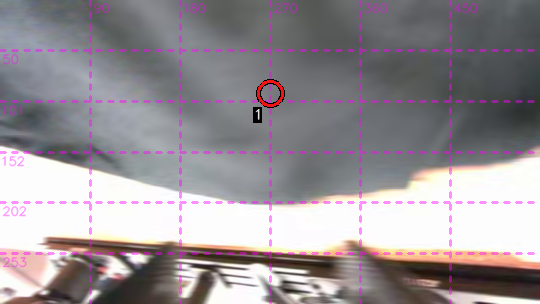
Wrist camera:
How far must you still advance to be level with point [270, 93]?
0.121m.

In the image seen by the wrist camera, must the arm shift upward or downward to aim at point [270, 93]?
Up.

